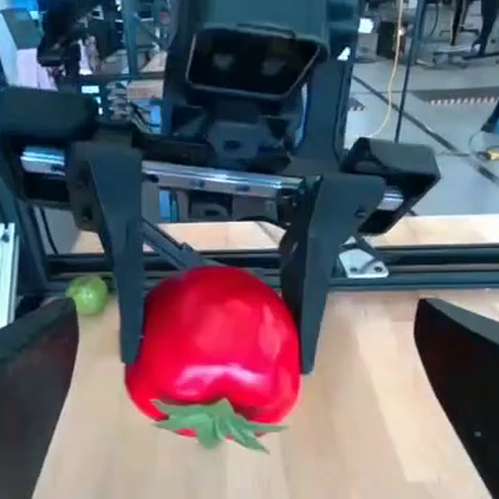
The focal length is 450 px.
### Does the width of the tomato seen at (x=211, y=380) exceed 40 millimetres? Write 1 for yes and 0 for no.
1

